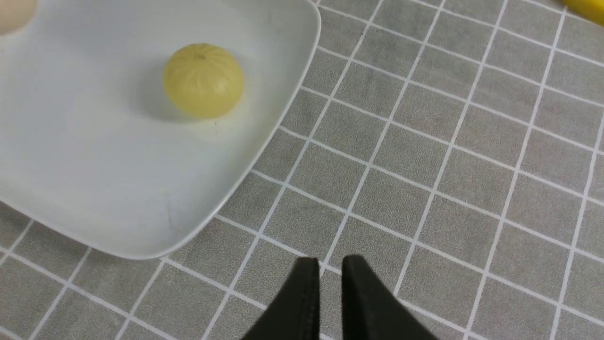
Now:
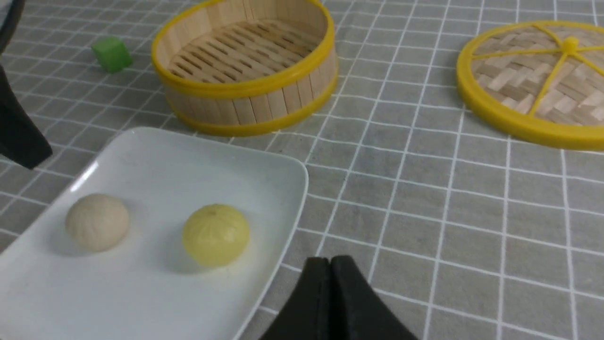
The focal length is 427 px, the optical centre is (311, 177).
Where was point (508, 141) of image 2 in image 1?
[563, 15]
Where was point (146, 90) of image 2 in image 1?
out of view
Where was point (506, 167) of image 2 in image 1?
[552, 46]
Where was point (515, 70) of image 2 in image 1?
out of view
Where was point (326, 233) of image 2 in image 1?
[332, 97]
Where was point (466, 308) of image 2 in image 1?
[471, 200]
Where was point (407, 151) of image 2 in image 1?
[443, 8]
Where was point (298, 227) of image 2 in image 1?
[301, 87]
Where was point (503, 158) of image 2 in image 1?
[552, 35]
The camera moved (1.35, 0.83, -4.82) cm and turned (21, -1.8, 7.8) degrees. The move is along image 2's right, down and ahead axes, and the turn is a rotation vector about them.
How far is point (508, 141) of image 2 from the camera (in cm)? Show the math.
In image 1: (563, 15)
Lens distortion: small
Without the rotation = (563, 15) rotated by (-21, 1.8, -7.8) degrees = (548, 146)
Parallax in x = 548 - 508 = 40 px
Pixels from centre = 548 - 311 = 237 px
Depth = (focal length * move right - pixels from centre * move ahead) / parallax = (427 * 1.35 - 237 * (-4.82)) / 40 = (576.45 - (-1142.34)) / 40 = 1718.79 / 40 = 43.0 cm
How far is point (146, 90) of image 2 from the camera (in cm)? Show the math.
In image 1: out of view, so can't triangulate
Depth ~ 57.7 cm
